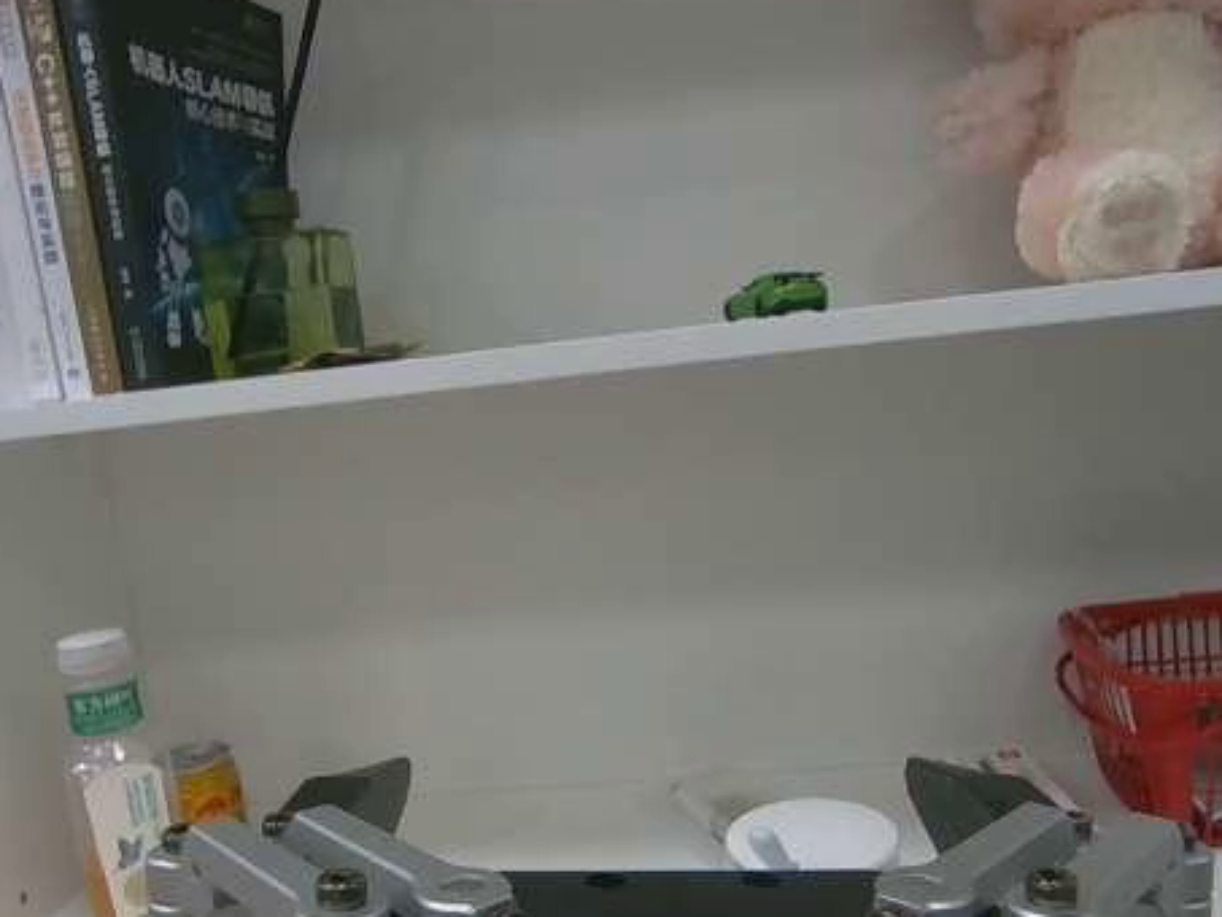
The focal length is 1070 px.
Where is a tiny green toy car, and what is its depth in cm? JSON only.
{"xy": [778, 292], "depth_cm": 57.5}
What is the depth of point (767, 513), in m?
0.795
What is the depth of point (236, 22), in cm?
71.4
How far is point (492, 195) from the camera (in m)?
0.771
